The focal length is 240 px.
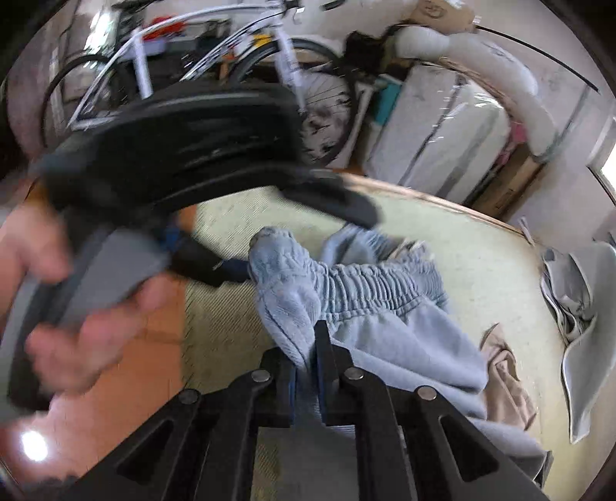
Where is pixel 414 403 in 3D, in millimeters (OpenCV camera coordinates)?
(36, 44, 61)

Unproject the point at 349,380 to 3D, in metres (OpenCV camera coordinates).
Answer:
(0.016, 0.039, 0.073)

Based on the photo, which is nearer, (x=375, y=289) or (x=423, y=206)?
(x=375, y=289)

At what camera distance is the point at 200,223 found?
0.931 feet

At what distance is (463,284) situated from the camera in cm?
34.9

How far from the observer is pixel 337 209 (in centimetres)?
9.2

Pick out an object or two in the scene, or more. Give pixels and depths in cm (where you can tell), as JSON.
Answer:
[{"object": "white bicycle", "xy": [141, 67]}, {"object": "crumpled grey cloth", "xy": [578, 308]}, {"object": "gathered elastic waistband", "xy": [369, 292], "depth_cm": 18.8}, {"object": "beige cloth", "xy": [504, 370]}]

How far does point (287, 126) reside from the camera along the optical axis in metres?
0.062

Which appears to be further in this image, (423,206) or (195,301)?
(423,206)

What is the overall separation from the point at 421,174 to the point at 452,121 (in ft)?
0.773

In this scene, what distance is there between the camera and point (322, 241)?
12.40 inches

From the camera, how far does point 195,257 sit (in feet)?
0.422

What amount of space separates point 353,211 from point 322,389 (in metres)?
0.071

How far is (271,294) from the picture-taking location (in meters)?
0.115

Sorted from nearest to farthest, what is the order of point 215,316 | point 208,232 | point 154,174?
1. point 154,174
2. point 215,316
3. point 208,232

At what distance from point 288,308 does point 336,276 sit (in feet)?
0.272

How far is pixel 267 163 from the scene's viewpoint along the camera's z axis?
69 millimetres
